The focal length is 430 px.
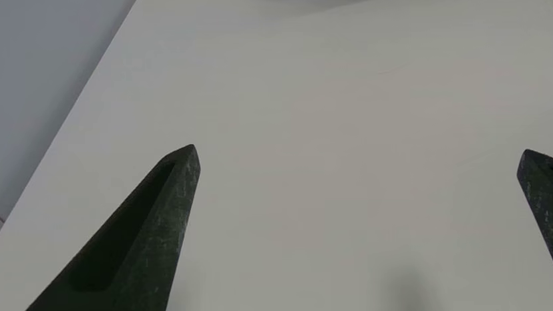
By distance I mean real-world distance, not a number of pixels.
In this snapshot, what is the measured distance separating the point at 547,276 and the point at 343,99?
17.2cm

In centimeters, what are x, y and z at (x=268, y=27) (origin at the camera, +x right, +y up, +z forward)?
(-0.6, 12.1, 41.3)

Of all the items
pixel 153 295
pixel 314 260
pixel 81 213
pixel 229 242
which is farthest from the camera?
pixel 81 213

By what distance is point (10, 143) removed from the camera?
347 millimetres

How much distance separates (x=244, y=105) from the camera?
327 millimetres

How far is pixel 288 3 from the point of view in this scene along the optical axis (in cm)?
44.1

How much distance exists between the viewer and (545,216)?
0.102m

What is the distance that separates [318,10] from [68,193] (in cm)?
26.4

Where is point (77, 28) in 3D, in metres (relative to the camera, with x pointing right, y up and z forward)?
(-0.197, 0.127, 0.459)

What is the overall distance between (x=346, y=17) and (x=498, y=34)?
134 millimetres

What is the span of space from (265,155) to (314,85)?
2.96 inches

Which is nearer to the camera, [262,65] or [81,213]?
[81,213]

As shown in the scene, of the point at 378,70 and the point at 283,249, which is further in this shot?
the point at 378,70

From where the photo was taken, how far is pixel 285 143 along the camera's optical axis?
28.1cm

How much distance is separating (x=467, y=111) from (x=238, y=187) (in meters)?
0.147

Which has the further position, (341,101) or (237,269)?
(341,101)

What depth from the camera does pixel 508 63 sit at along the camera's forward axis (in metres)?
0.274

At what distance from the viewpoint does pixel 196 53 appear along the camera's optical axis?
0.415m

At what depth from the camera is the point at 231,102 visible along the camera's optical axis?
0.335m

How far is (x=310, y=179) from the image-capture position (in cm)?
25.0

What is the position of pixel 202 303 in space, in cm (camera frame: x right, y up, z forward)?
(-3.5, -7.2, 21.1)

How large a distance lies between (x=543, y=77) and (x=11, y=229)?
14.04 inches

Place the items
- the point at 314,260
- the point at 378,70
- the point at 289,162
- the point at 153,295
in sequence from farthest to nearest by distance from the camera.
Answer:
1. the point at 378,70
2. the point at 289,162
3. the point at 314,260
4. the point at 153,295
